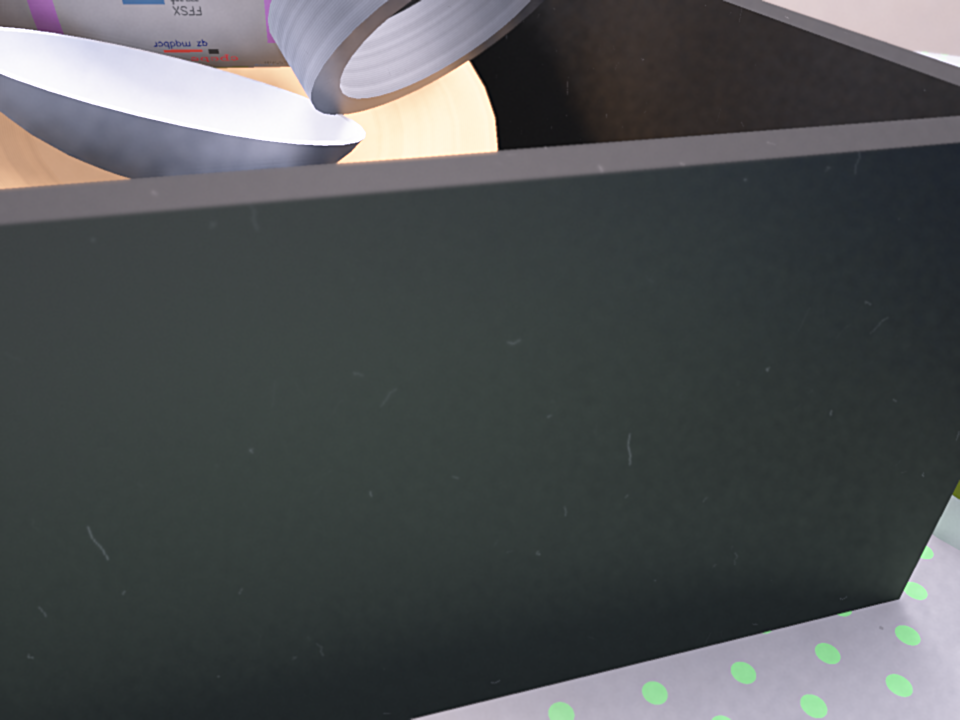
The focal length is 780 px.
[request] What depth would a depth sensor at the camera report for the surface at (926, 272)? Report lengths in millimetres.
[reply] 134 millimeters
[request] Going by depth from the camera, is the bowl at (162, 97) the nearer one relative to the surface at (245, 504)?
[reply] Nope
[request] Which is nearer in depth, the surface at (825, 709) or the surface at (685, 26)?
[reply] The surface at (825, 709)
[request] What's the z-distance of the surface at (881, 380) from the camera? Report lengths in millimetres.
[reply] 146 millimeters
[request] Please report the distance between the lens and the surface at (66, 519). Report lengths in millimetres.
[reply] 114 millimeters
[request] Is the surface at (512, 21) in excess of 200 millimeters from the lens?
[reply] Yep
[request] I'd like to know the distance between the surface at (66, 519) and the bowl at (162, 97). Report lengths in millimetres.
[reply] 196 millimeters
